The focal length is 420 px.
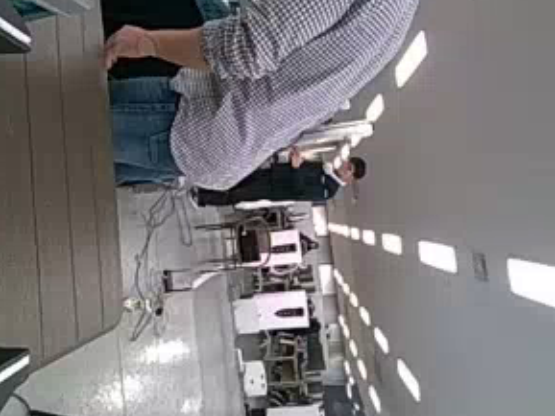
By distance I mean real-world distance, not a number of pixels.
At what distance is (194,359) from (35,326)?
11.387 ft

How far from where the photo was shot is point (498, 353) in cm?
363.6

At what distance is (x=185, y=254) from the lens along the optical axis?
372.7 cm

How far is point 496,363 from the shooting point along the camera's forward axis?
144.24 inches

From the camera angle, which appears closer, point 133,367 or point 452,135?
point 133,367

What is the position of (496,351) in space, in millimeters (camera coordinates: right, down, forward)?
(1789, 1194, 3655)

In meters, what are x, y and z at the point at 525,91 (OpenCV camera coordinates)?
(1.682, -0.808, 3.029)

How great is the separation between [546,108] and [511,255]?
1.128 m

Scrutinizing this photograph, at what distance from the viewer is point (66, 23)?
673 millimetres

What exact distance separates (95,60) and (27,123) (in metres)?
0.269

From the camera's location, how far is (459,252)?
13.694 feet

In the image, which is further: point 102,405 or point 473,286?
point 473,286

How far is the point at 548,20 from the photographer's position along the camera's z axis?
2.745 meters

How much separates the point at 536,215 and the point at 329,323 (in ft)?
14.557

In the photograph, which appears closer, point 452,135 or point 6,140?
point 6,140

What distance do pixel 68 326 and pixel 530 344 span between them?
3.430 m

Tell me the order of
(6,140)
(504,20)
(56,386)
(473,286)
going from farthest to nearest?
(473,286), (504,20), (56,386), (6,140)

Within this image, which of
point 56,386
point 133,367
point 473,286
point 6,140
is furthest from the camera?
point 473,286

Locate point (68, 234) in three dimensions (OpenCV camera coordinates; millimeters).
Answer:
(-323, 42, 608)

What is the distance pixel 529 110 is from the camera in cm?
299.9

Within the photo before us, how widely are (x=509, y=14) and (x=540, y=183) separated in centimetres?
122.9

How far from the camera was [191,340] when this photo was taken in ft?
12.176

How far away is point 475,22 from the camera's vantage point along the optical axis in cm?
359.2
